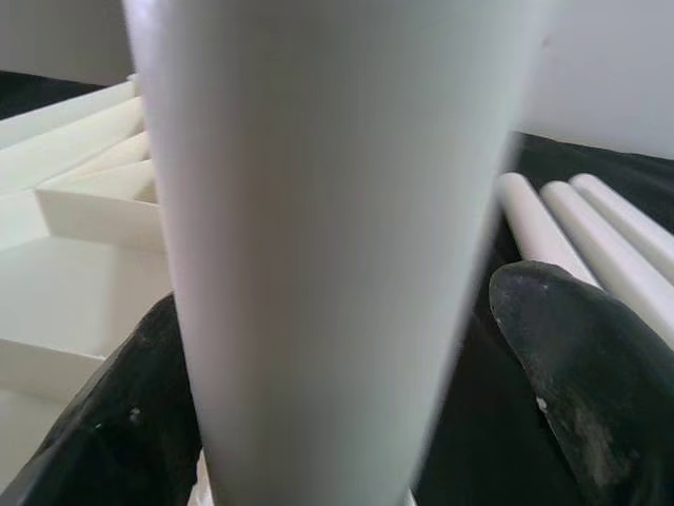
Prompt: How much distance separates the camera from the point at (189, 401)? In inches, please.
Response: 2.6 inches

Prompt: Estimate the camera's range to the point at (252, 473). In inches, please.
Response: 2.5 inches

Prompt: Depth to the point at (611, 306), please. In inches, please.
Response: 2.7 inches

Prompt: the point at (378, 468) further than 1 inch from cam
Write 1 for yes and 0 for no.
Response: 1

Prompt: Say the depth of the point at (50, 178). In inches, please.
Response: 11.4 inches

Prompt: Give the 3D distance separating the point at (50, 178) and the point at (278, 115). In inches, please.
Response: 12.3 inches

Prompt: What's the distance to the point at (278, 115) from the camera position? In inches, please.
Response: 1.8 inches

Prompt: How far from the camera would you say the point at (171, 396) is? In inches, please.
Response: 2.5 inches

